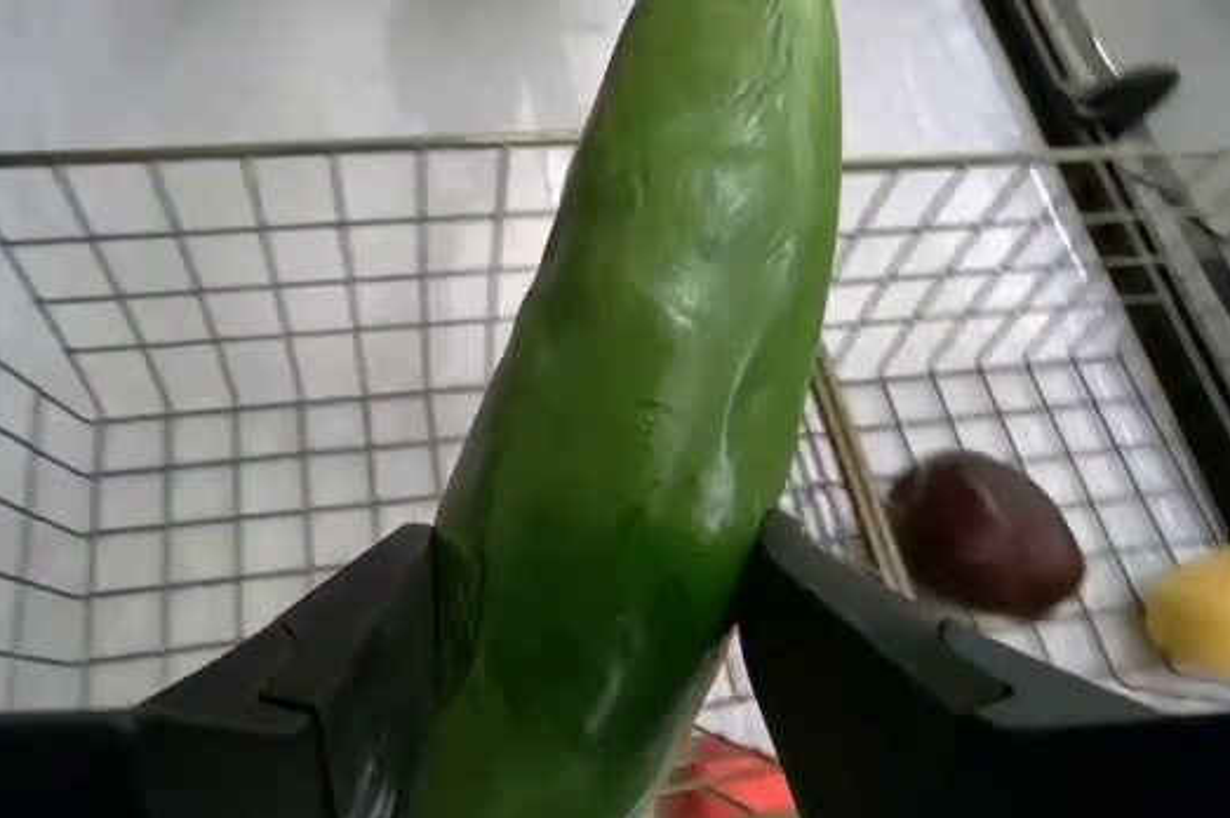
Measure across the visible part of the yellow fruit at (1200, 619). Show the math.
Actual size ≈ 4.9 cm
Edges: (1200, 560), (1200, 671)
Size in pixels = 671 - 560 = 111 px
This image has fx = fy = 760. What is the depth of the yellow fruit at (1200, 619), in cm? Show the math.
Distance = focal length × actual size / size in pixels = 760 × 4.9 / 111 = 33.5 cm
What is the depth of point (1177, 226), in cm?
44.6
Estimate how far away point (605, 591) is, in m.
0.095
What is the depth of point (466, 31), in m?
0.484
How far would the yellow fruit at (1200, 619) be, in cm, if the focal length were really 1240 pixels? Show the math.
Distance = focal length × actual size / size in pixels = 1240 × 4.9 / 111 = 54.7 cm
